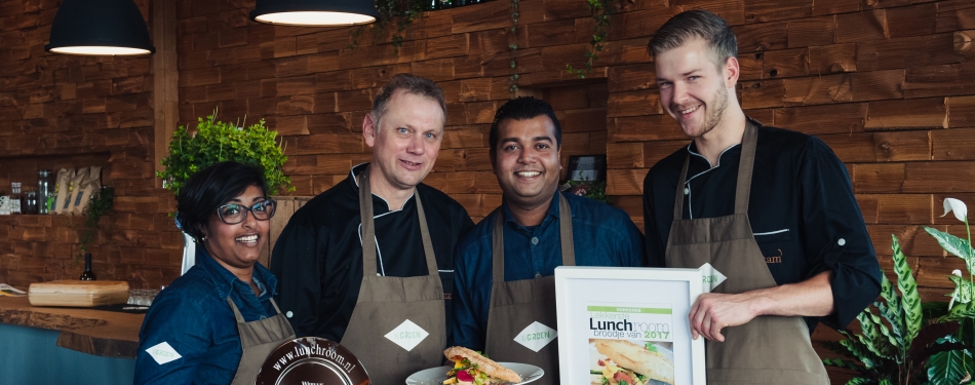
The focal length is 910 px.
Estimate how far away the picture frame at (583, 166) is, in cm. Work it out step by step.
Edge pixels: (566, 169), (606, 169)
Real size ≈ 22.1 cm
Size in pixels = 606 − 566 = 40 px
Depth = focal length × real size / size in pixels = 910 × 22.1 / 40 = 502.8 cm
